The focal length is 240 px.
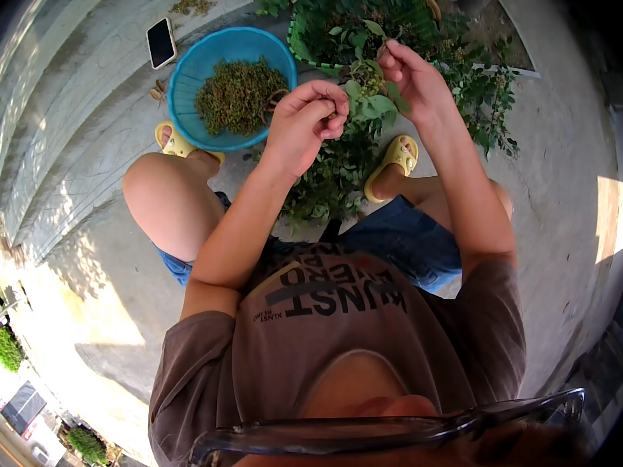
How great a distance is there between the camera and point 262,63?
1.786 ft

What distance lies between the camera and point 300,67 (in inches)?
20.85

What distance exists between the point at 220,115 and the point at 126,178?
395 mm

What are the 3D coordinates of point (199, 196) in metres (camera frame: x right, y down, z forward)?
(-0.176, -0.060, 0.349)

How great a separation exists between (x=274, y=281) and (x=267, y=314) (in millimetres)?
61

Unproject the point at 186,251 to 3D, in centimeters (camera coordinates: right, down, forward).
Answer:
(-19.9, 2.8, 34.7)

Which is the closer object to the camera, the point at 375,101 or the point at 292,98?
the point at 292,98

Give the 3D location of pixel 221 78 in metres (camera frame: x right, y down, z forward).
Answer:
(-0.245, -0.447, 0.545)

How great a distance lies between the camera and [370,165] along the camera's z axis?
748 mm

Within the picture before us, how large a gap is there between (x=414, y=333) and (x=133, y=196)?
409 millimetres

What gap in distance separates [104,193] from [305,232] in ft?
2.796

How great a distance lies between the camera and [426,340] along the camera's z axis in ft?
0.724

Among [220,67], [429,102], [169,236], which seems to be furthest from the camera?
[220,67]

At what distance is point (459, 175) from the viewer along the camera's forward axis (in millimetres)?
246

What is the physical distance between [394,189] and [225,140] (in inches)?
19.27

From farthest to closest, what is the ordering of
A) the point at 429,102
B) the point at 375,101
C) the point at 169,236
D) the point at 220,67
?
1. the point at 220,67
2. the point at 169,236
3. the point at 375,101
4. the point at 429,102

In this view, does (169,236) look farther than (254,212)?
Yes

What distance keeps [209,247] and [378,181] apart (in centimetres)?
59.2

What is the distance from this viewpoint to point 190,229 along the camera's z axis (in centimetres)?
33.2

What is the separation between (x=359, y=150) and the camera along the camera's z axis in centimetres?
71.7

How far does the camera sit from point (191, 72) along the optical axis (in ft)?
1.633

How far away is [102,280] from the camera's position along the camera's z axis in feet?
3.384
